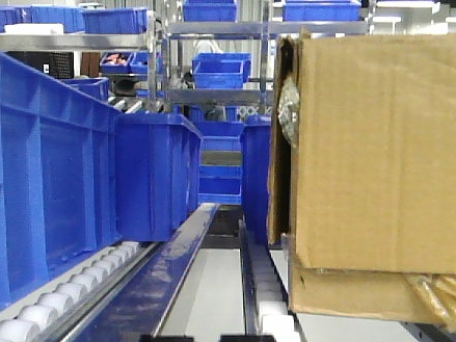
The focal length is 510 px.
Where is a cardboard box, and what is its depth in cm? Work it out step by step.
Location: (404, 192)
Edges: (404, 36), (404, 319)
Size in the image = 319 - 36 = 283 px
True size ≈ 19.2 cm
Distance from the camera = focal length · true size / size in the image = 510 · 19.2 / 283 = 34.6 cm
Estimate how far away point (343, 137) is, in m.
0.348
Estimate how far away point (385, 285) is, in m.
0.365
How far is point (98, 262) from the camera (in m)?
0.562
